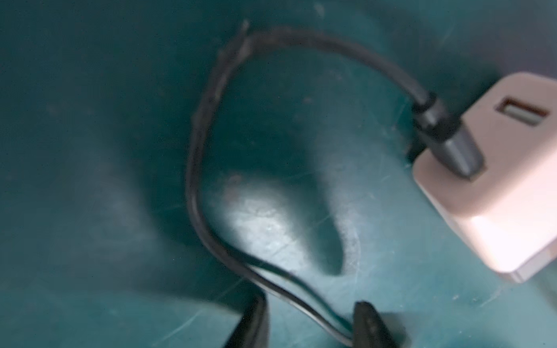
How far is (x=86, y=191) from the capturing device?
0.221 ft

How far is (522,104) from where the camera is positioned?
0.061m

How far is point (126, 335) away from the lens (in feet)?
0.309

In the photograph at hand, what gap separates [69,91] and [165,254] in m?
0.044

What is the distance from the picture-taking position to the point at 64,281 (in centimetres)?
7.9

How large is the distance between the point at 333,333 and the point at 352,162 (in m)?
0.080

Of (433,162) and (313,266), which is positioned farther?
(313,266)

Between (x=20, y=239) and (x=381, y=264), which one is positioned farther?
(x=381, y=264)

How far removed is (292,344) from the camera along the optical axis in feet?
0.386

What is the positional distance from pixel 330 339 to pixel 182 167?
0.102 m

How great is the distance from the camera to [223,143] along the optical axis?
0.219 ft

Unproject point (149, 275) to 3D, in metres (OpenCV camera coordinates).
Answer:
(-0.036, 0.027, 0.083)

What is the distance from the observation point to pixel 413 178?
0.083 m

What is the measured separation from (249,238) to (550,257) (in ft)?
0.304

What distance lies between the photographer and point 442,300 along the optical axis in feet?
0.414

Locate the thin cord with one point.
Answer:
[191,181]

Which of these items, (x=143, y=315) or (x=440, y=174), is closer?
(x=440, y=174)

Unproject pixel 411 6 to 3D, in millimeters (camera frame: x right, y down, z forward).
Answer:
(31, -36, 57)
